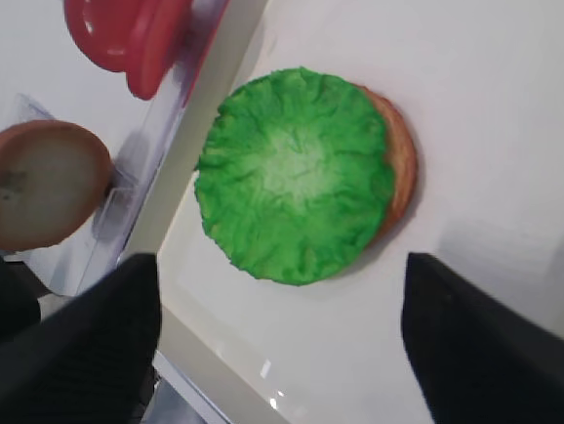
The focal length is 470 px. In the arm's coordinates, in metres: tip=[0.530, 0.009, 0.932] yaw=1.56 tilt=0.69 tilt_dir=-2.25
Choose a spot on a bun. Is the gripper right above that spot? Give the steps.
Bun: pixel (402, 159)
Spot straight below the gripper: (428, 243)
Error right in the picture ≈ -0.008 m
Error up in the picture ≈ 0.041 m
Picture right, in the arm's axes = (cos(yaw), sin(yaw)) = (cos(1.56), sin(1.56)) = (0.011, 1.000)
Picture up, in the arm's axes = (-sin(yaw), cos(yaw)) = (-1.000, 0.011)
Move = error right × picture right + error up × picture up = -0.008 × (0.011, 1.000) + 0.041 × (-1.000, 0.011) = (-0.041, -0.008) m
Goal = tip + move = (0.530, 0.009) + (-0.041, -0.008) = (0.489, 0.001) m
Distance to move = √((-0.041)² + (-0.008)²) = 0.042 m
Lined up (within 0.02 m)? 0.042 ≥ 0.02, so no
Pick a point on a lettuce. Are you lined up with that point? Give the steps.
Lettuce: pixel (294, 201)
Spot straight below the gripper: (428, 243)
Error right in the picture ≈ -0.050 m
Error up in the picture ≈ 0.020 m
Picture right, in the arm's axes = (cos(yaw), sin(yaw)) = (cos(1.56), sin(1.56)) = (0.011, 1.000)
Picture up, in the arm's axes = (-sin(yaw), cos(yaw)) = (-1.000, 0.011)
Move = error right × picture right + error up × picture up = -0.050 × (0.011, 1.000) + 0.020 × (-1.000, 0.011) = (-0.021, -0.050) m
Goal = tip + move = (0.530, 0.009) + (-0.021, -0.050) = (0.509, -0.041) m
Distance to move = √((-0.021)² + (-0.050)²) = 0.054 m
Lined up (within 0.02 m)? 0.054 ≥ 0.02, so no
